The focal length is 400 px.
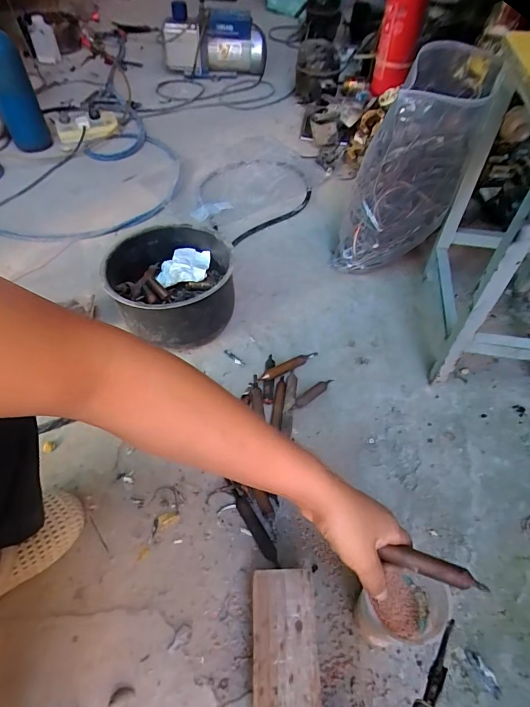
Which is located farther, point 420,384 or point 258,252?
point 258,252

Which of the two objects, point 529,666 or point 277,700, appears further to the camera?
point 529,666

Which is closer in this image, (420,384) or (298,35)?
(420,384)

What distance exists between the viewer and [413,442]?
2.153 feet

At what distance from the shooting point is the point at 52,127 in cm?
124.0

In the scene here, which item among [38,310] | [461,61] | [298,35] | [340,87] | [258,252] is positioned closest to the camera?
[38,310]

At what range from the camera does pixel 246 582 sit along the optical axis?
52.8 cm

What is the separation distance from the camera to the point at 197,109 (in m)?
1.434

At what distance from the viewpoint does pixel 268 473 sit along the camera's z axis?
1.084 feet

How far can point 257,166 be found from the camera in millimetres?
1170

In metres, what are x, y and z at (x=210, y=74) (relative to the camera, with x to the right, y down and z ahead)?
(-0.214, -1.103, 1.572)

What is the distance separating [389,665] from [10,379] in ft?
1.735

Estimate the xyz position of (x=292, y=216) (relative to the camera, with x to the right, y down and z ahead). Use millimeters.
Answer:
(71, -349, 1017)

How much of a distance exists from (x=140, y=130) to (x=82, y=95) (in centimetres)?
39.6

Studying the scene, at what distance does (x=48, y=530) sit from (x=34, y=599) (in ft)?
0.285

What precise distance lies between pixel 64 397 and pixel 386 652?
493 mm

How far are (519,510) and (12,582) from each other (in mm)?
694

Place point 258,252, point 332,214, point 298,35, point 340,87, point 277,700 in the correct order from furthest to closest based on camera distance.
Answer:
point 298,35 > point 340,87 > point 332,214 > point 258,252 > point 277,700

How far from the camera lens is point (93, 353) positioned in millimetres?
258

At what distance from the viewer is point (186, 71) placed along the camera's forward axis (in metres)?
1.525

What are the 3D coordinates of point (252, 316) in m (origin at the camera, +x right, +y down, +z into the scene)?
(-0.026, -0.076, 0.817)

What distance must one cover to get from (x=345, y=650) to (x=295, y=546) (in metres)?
0.129

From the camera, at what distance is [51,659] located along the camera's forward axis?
0.466m
